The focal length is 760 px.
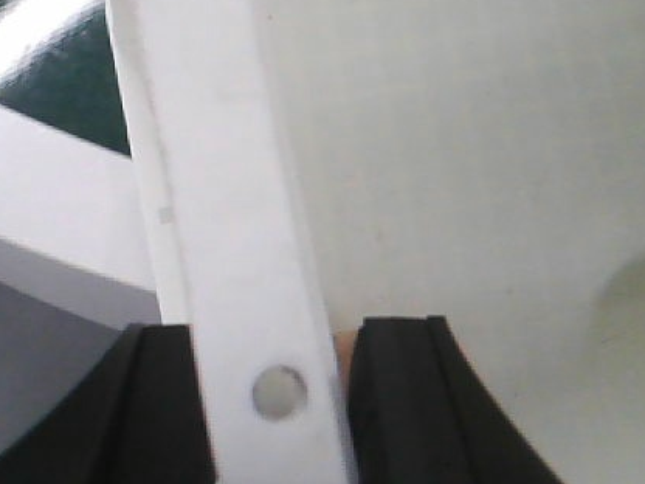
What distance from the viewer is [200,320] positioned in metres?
0.083

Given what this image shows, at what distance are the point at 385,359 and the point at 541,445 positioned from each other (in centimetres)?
26.2

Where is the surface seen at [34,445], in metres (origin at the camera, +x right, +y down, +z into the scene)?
(-0.030, 0.021, 0.081)

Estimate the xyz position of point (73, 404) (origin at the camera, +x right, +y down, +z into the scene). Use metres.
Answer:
(-0.029, 0.019, 0.089)

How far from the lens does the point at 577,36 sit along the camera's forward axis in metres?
0.358

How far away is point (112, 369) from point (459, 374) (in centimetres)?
4.3

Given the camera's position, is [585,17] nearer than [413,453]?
No

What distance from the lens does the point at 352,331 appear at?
0.929 feet

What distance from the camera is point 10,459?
0.261 feet

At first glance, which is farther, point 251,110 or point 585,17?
point 585,17

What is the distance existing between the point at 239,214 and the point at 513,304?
274 millimetres

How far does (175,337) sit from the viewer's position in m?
0.105

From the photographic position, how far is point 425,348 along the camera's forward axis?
10.1 cm

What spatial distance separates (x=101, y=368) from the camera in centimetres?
9.7

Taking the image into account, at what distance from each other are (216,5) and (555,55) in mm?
298

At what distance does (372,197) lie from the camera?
33.2cm

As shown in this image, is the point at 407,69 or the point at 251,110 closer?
the point at 251,110

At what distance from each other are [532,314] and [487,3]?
0.140 meters

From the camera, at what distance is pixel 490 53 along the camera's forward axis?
347mm

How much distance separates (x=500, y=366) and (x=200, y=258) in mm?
275

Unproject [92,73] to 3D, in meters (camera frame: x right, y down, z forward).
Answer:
(-0.118, -0.086, 0.381)
